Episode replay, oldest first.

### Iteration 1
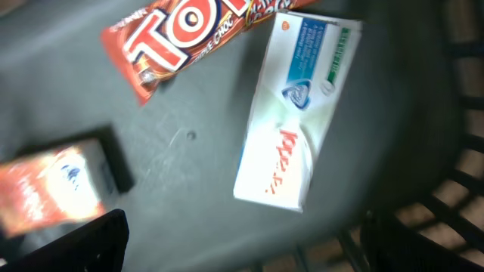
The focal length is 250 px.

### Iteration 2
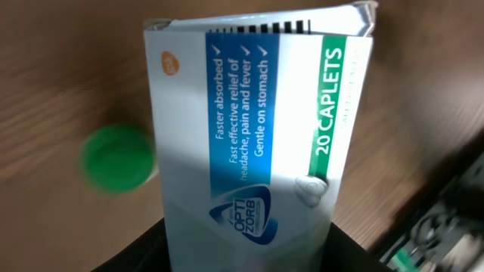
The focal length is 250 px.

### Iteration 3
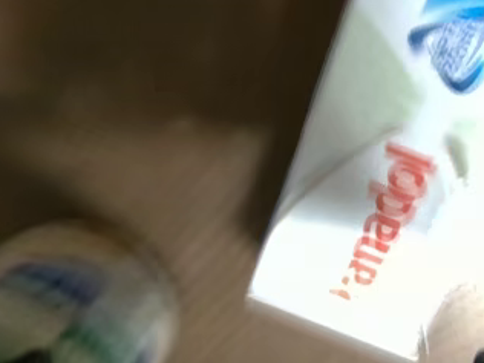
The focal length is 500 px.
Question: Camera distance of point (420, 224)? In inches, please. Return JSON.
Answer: {"value_in": 4.2}

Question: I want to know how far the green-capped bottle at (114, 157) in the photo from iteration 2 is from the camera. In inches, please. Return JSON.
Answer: {"value_in": 9.3}

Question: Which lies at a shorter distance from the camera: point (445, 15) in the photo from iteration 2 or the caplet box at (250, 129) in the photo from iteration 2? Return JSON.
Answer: {"value": "caplet box at (250, 129) in the photo from iteration 2"}

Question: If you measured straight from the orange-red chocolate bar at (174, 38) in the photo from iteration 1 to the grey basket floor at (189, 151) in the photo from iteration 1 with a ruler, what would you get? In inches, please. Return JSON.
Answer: {"value_in": 3.2}

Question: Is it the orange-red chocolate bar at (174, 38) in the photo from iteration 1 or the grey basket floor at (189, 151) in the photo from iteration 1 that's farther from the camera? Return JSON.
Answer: {"value": "grey basket floor"}

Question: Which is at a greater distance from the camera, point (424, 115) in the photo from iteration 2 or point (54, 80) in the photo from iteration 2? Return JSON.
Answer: {"value": "point (424, 115) in the photo from iteration 2"}

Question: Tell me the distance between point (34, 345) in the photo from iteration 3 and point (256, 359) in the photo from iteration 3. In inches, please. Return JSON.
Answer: {"value_in": 3.0}

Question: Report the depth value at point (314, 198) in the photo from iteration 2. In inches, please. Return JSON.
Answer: {"value_in": 2.5}

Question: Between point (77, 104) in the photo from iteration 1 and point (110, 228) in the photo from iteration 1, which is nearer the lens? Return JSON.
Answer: {"value": "point (110, 228) in the photo from iteration 1"}

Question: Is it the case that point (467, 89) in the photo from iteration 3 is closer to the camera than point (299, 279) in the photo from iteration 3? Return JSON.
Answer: {"value": true}

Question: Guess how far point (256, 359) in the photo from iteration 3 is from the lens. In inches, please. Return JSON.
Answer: {"value_in": 6.4}

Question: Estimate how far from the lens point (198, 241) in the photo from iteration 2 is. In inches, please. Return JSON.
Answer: {"value_in": 2.7}

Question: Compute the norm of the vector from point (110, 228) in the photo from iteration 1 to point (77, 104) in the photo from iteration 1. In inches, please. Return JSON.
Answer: {"value_in": 5.0}

